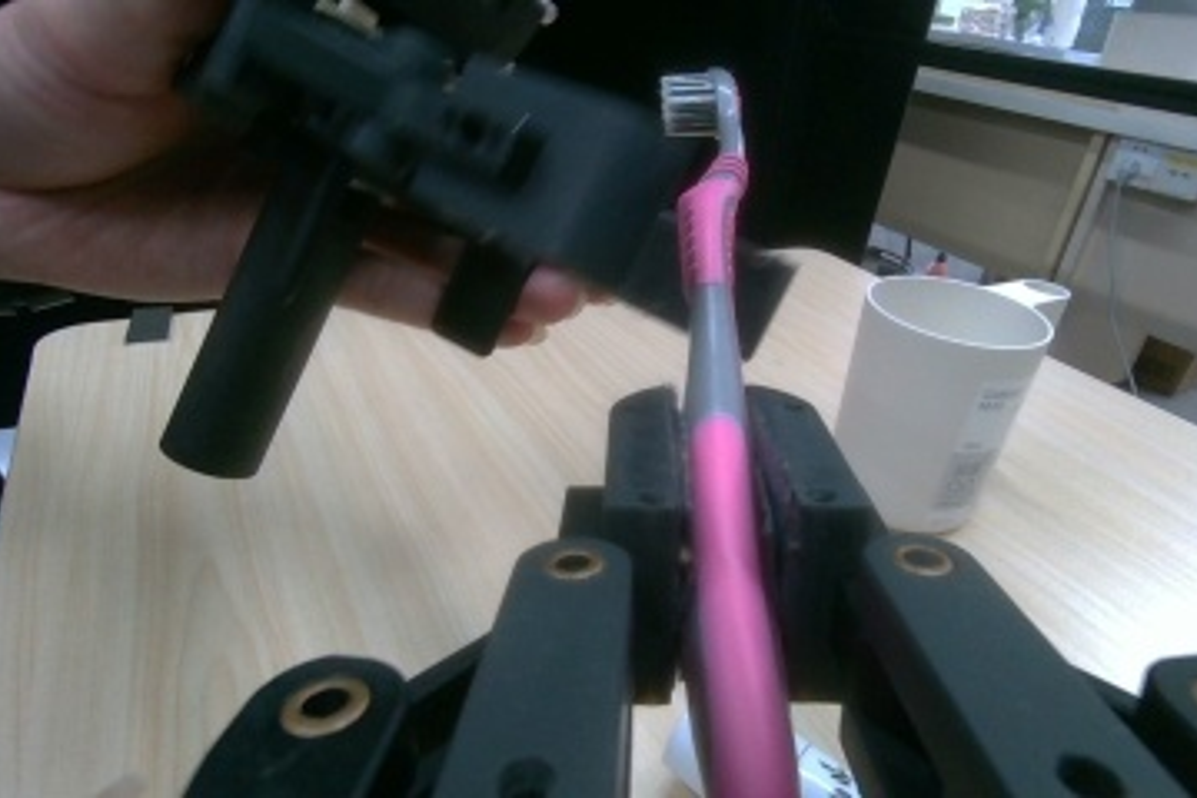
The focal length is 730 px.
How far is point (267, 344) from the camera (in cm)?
18.2
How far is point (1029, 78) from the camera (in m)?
1.122
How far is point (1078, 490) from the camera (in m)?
0.368
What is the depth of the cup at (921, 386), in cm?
28.7
